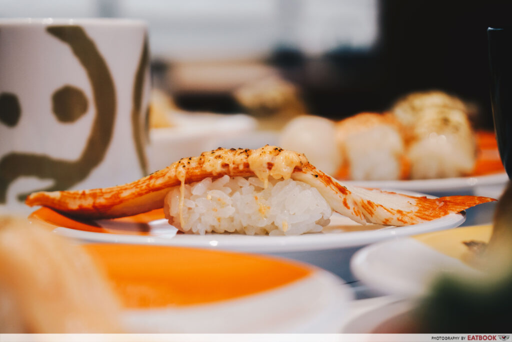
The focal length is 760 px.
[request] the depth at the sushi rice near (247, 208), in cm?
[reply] 25.1 cm
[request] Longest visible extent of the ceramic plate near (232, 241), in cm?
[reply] 12.3 cm
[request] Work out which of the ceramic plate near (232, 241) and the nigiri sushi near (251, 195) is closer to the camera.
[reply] the ceramic plate
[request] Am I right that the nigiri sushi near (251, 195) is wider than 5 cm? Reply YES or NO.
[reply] NO
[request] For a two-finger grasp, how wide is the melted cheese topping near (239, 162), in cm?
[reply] 2.1 cm
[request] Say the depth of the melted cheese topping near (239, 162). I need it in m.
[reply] 0.245 m
